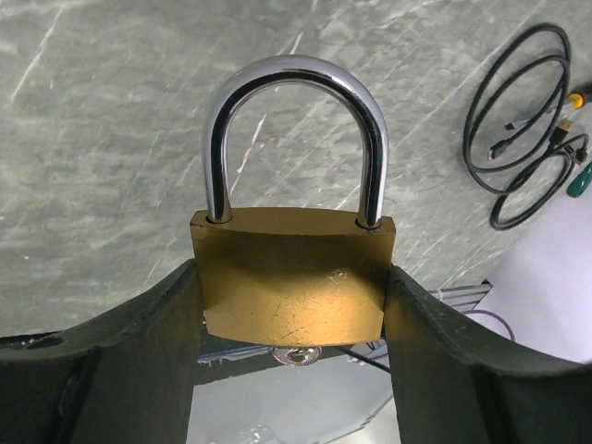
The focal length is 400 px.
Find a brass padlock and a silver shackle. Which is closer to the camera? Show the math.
Brass padlock: pixel (293, 263), depth ≈ 12.9 cm
Silver shackle: pixel (277, 69), depth ≈ 10.3 cm
Compare the depths: 10.3 < 12.9
Closer: silver shackle
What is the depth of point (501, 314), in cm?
79.6
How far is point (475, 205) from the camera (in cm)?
53.4
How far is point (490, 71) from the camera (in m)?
0.365
